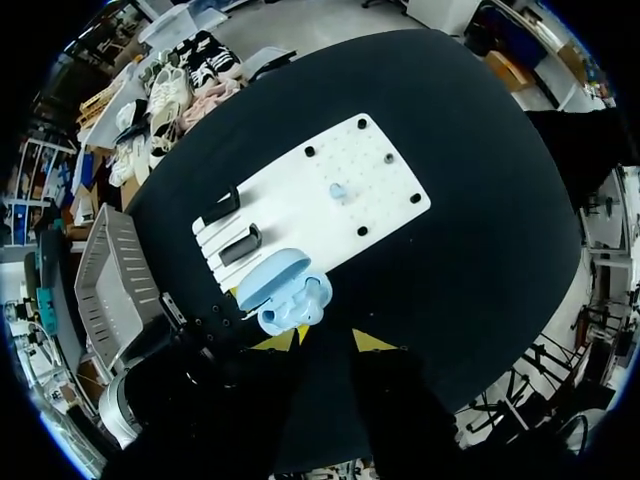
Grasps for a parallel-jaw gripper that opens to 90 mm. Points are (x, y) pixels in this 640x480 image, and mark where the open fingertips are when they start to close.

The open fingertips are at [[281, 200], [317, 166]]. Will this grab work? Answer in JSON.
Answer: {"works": false, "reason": "misses"}

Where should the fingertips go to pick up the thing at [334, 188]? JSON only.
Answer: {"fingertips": [[322, 195], [353, 193]]}

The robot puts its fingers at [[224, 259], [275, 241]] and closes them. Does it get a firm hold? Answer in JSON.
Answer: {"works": false, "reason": "blocked"}

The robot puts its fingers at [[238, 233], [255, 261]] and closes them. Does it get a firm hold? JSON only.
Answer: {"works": true}

